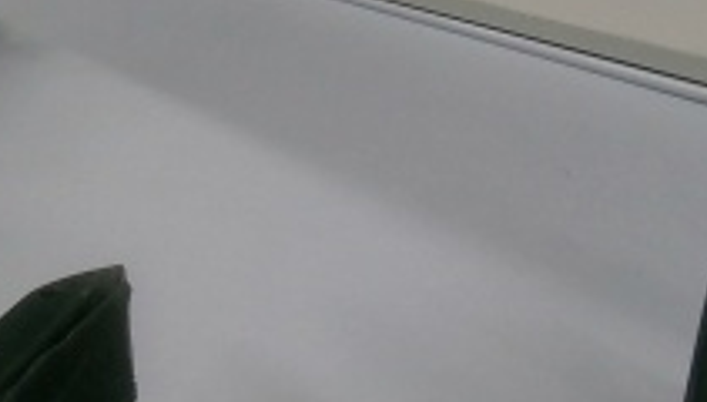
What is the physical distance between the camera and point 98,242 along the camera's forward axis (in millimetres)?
236

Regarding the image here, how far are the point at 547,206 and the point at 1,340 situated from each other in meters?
0.165

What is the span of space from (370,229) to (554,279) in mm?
56

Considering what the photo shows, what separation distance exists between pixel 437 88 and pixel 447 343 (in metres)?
0.110

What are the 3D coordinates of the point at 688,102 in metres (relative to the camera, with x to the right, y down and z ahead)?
(0.102, -0.030, 0.228)

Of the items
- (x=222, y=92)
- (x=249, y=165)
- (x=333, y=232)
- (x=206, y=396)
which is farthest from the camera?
(x=222, y=92)

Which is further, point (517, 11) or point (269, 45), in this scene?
point (269, 45)

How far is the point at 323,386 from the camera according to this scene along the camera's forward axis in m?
0.178

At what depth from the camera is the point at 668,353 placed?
167 millimetres

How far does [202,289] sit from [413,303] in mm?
63

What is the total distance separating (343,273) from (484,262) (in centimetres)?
3.9

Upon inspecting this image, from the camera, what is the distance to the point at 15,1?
0.395 metres

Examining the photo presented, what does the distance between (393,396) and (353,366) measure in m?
0.014

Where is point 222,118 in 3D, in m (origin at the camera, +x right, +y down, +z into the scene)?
(-0.049, -0.030, 0.275)

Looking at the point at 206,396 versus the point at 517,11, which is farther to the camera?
the point at 517,11

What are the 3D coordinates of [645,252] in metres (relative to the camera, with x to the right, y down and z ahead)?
(0.075, 0.014, 0.190)

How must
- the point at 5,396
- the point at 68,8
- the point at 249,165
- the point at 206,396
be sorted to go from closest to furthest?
the point at 5,396
the point at 206,396
the point at 249,165
the point at 68,8

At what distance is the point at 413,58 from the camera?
0.912ft

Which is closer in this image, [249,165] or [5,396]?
[5,396]

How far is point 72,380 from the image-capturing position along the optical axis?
7.3 cm

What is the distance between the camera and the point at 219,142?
264mm

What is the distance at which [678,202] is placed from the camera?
200mm

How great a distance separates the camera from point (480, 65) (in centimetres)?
26.7
